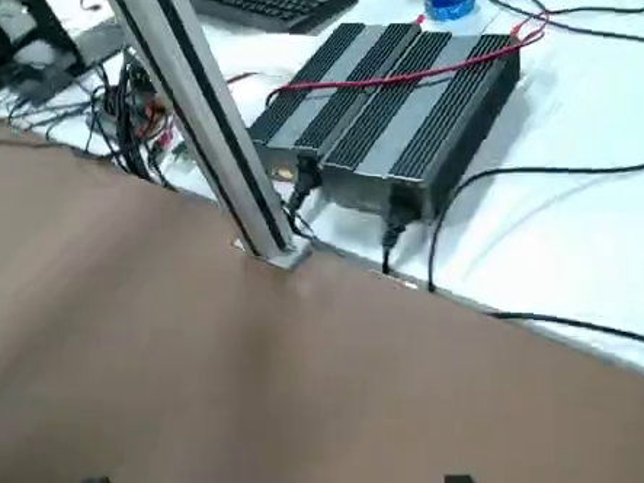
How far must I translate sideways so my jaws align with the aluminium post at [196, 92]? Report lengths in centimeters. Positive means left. 7.7
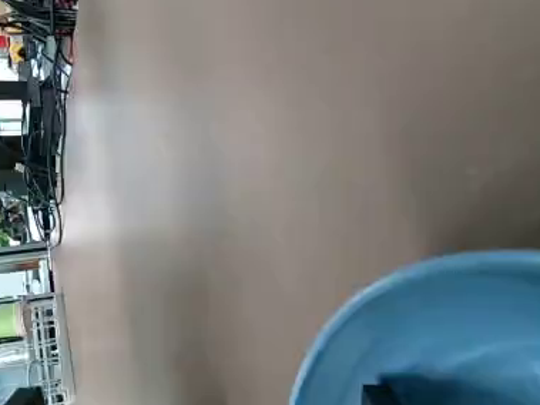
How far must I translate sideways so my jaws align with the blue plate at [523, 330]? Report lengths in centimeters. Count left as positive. -6.6
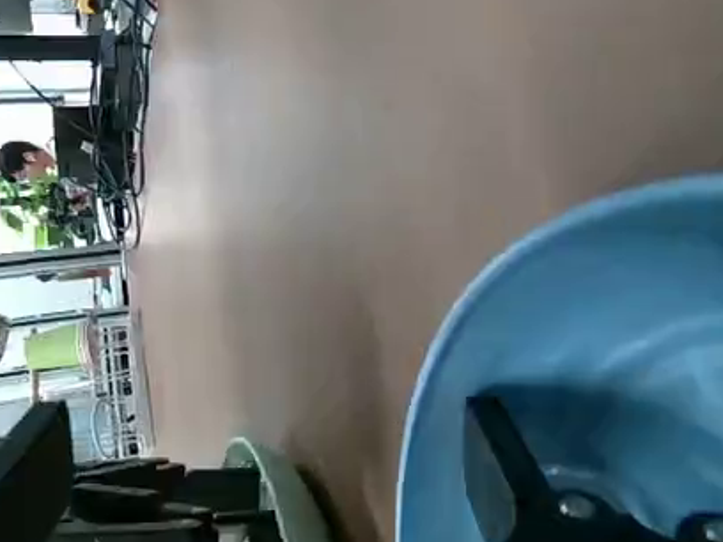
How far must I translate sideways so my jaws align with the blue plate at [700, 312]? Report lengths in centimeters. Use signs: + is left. -7.0
